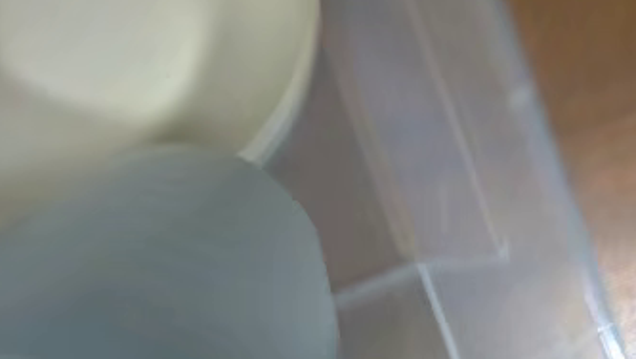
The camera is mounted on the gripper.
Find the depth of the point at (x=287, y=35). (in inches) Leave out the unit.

10.4

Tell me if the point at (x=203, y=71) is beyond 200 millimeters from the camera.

Yes.

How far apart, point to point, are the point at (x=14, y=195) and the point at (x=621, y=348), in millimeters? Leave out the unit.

319

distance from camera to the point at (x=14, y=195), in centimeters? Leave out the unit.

25.5

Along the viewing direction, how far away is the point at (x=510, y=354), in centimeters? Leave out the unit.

33.2

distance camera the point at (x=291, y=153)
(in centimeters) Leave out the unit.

32.2

